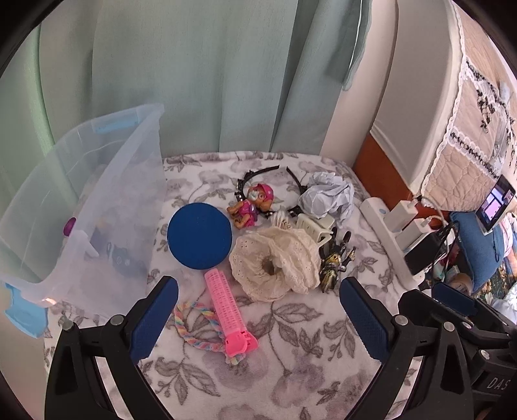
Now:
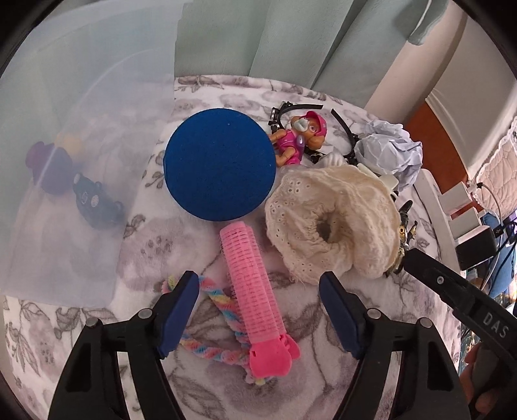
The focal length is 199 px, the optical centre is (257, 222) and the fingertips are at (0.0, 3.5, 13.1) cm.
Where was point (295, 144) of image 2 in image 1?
[249, 211]
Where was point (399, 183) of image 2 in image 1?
[336, 220]
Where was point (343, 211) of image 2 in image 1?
[273, 255]
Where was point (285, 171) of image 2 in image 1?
[242, 232]
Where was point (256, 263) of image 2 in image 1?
[225, 290]
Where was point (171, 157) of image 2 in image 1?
[171, 236]
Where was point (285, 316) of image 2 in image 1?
[249, 322]
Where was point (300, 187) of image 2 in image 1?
[247, 244]
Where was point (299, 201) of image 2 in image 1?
[248, 252]
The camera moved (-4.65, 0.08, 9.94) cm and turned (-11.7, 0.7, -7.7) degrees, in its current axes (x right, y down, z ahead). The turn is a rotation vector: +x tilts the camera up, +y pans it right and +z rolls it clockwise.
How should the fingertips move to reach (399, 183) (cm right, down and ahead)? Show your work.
Same point in image 1: (336, 220)
Lens distortion: too large to triangulate
Depth by eye: about 19.0 cm
Right of the camera: about 16.9 cm
Down from the camera: about -4.6 cm
From the fingertips = (right, down, depth) - fingertips = (16.9, -4.6, 19.0) - (0.0, 3.5, 13.1) = (16.9, -8.1, 5.9) cm
Between the fingers? no
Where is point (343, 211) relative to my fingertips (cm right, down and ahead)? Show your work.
Same point in image 1: (273, 255)
Lens distortion: too large to triangulate
Depth by eye: about 12.8 cm
Right of the camera: about 5.9 cm
Down from the camera: about -0.7 cm
From the fingertips = (right, down, depth) - fingertips = (5.9, -0.7, 12.8) - (0.0, 3.5, 13.1) = (5.9, -4.2, -0.3) cm
Between the fingers? no
